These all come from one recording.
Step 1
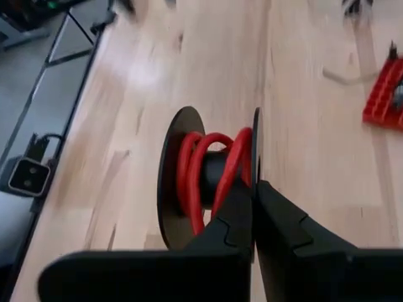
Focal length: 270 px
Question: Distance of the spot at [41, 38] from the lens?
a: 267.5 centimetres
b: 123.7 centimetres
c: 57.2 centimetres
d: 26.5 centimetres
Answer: a: 267.5 centimetres

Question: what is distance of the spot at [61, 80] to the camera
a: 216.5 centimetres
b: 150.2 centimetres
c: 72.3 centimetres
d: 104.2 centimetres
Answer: a: 216.5 centimetres

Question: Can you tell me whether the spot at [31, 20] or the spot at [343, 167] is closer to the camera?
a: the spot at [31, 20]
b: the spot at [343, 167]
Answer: b: the spot at [343, 167]

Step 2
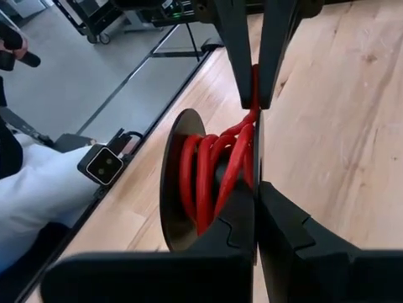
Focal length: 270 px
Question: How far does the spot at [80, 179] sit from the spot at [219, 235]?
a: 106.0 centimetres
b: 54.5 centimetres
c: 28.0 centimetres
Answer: b: 54.5 centimetres

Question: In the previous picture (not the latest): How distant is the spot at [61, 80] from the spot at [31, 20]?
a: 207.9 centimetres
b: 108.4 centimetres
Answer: b: 108.4 centimetres

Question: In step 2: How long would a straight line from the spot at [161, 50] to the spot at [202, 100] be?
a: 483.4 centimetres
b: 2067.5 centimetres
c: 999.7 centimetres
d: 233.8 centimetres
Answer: d: 233.8 centimetres

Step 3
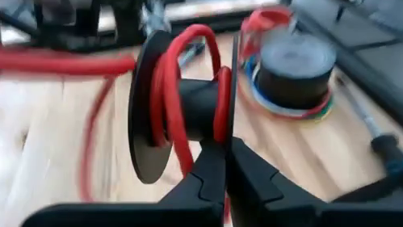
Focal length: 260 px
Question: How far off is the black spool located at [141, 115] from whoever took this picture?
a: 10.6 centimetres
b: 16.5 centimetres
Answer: a: 10.6 centimetres

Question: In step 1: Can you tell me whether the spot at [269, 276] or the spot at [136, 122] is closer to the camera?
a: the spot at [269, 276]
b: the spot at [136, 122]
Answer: a: the spot at [269, 276]

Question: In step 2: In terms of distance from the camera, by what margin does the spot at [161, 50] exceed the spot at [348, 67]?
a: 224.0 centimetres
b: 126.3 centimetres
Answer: a: 224.0 centimetres

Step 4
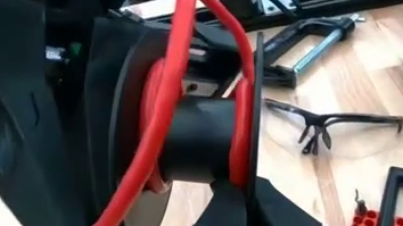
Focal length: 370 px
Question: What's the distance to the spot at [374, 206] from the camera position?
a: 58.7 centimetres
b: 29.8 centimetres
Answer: b: 29.8 centimetres

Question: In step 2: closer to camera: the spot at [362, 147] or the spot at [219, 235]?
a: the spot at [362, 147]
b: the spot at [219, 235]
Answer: b: the spot at [219, 235]

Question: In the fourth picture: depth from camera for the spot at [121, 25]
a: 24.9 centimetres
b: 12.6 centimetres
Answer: b: 12.6 centimetres

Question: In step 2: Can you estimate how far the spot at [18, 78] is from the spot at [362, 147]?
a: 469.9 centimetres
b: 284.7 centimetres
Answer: a: 469.9 centimetres

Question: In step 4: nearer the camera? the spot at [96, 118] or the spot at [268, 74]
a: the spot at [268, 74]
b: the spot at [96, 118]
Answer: b: the spot at [96, 118]

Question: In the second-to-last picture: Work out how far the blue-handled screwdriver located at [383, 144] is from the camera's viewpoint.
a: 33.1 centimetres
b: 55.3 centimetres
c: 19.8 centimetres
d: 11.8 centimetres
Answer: a: 33.1 centimetres

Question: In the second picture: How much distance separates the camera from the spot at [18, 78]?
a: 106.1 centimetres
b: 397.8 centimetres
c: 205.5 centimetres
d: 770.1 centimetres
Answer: b: 397.8 centimetres

